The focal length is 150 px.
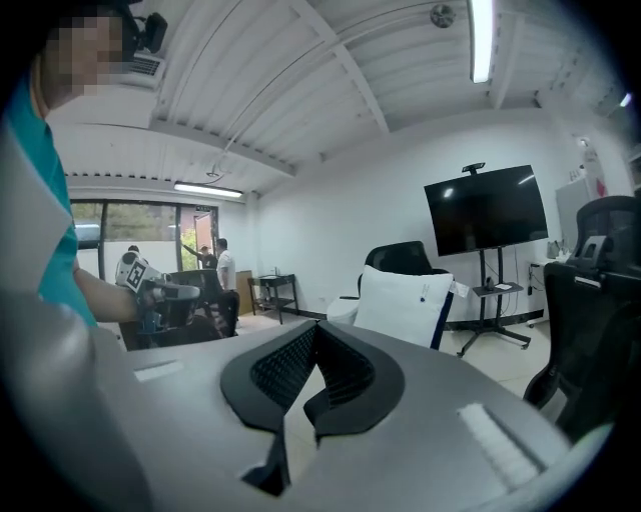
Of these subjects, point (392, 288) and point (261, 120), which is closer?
point (392, 288)

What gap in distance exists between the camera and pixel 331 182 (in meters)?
2.29

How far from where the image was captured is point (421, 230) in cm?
161.9

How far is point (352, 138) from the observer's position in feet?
6.60

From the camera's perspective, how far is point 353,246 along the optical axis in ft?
7.05

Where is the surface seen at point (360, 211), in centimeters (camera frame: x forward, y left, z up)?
(205.9, -56.1, 59.4)

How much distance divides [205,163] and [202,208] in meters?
1.29

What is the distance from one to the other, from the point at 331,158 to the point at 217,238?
2950mm

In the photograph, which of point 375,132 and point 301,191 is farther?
point 301,191

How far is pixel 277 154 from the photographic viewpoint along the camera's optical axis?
223.9 cm

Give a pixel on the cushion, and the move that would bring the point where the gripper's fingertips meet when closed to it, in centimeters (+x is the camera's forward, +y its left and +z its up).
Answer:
(403, 306), offset (40.3, -31.8, -14.8)

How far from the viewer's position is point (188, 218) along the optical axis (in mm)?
2639

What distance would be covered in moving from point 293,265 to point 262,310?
1.39m

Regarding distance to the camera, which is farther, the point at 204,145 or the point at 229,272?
the point at 229,272

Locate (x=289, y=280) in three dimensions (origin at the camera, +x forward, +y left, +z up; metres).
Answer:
(2.758, 0.570, -0.510)

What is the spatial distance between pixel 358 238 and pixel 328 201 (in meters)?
0.78

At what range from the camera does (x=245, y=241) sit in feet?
11.27

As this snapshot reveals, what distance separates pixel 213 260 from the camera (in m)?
2.65
